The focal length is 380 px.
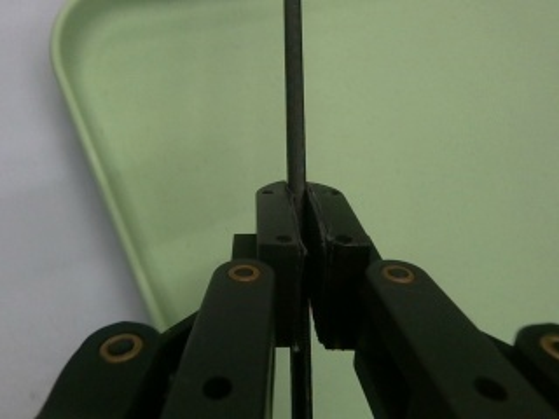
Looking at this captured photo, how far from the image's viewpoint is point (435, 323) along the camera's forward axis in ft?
0.20

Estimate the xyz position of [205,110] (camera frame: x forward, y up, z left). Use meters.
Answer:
(0.148, 0.039, 0.029)

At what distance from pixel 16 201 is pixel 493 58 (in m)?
0.26

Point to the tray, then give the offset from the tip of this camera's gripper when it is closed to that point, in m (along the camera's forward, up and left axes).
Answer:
(456, 131), offset (0.092, 0.043, -0.089)

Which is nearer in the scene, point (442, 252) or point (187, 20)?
point (187, 20)

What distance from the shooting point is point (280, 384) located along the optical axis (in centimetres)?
12.9

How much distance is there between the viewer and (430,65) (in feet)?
0.68

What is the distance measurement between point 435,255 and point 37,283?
0.16 metres

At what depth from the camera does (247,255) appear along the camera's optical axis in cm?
8.3

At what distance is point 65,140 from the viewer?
0.13m

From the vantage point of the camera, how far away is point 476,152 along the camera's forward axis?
0.676 feet

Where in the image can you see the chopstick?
(294,86)

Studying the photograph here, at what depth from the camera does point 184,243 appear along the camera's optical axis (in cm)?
13.3

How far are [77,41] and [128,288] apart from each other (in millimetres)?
90

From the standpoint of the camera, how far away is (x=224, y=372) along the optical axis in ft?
0.16

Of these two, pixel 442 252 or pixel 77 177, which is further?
pixel 442 252

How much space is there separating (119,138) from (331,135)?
0.09 meters

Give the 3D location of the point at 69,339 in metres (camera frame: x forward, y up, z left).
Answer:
(0.117, -0.042, 0.067)

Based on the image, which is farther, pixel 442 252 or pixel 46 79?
pixel 442 252
